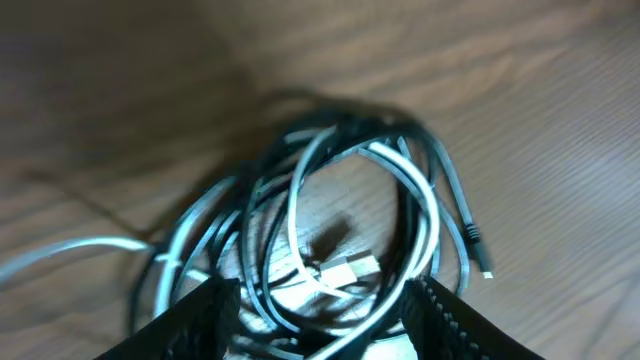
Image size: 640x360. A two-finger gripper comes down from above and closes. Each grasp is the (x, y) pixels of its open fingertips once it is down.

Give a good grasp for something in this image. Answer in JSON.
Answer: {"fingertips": [[344, 198], [447, 143]]}

